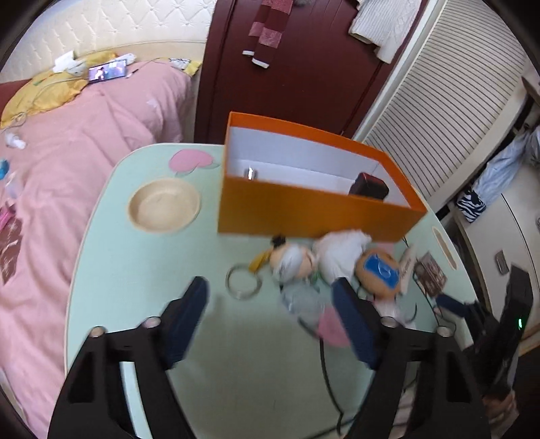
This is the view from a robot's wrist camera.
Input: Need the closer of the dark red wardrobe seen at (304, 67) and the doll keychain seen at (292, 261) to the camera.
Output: the doll keychain
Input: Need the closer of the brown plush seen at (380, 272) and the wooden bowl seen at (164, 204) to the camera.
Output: the brown plush
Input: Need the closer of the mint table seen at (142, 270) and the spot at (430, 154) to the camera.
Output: the mint table seen at (142, 270)
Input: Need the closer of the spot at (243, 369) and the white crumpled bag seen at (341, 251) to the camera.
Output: the spot at (243, 369)
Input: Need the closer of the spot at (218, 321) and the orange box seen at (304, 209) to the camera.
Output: the spot at (218, 321)
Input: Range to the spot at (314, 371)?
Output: about 5.1 in
